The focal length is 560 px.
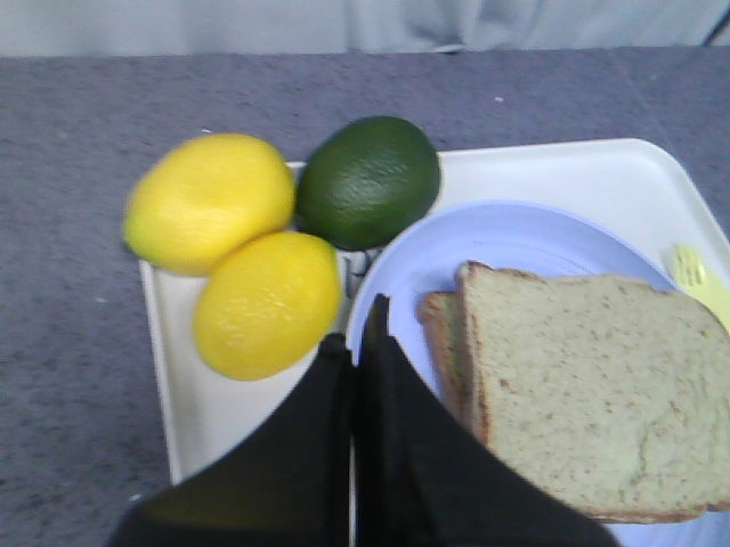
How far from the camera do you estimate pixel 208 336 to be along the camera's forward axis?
24.6cm

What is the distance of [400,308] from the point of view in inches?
12.80

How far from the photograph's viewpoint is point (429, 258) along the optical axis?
339 mm

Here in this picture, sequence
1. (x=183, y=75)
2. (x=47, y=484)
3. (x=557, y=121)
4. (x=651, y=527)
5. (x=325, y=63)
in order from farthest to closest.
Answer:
(x=557, y=121), (x=325, y=63), (x=183, y=75), (x=651, y=527), (x=47, y=484)

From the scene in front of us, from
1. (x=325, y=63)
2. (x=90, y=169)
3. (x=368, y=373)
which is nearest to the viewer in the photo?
(x=368, y=373)

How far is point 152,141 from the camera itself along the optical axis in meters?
0.333

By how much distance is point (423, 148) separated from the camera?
30.2 cm

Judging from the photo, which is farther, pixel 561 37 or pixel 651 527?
pixel 561 37

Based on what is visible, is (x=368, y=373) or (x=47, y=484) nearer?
(x=368, y=373)

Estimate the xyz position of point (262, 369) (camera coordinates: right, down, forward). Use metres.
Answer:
(-0.046, 0.054, 0.250)

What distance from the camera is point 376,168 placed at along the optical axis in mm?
289

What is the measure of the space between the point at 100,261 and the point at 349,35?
0.233 meters

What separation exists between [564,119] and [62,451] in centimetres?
40.1

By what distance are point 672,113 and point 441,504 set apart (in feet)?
1.696

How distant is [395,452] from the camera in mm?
77

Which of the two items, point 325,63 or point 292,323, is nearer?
point 292,323

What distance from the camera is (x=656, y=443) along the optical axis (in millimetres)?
260

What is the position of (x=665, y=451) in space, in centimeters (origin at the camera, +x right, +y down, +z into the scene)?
(13.8, 9.4, 25.9)

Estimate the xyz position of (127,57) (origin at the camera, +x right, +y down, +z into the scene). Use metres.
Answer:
(-0.151, -0.121, 0.357)

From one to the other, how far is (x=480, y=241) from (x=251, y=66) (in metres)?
0.194

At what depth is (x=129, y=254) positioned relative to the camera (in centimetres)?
29.7

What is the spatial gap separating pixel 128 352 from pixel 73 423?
0.038m

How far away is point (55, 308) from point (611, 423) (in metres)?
0.270
